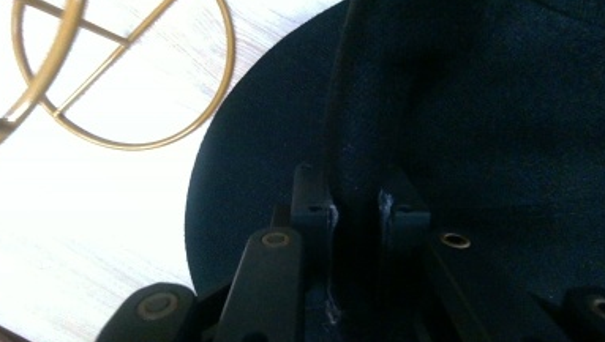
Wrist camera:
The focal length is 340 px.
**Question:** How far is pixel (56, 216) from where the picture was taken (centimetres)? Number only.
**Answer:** 27.8

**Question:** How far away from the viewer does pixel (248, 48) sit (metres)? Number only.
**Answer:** 0.261

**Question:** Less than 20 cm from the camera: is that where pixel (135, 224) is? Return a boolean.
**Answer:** false

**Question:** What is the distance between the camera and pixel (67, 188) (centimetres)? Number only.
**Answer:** 27.5

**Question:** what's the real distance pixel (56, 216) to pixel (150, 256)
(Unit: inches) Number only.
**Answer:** 3.2

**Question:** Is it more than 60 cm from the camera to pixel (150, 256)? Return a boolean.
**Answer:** false

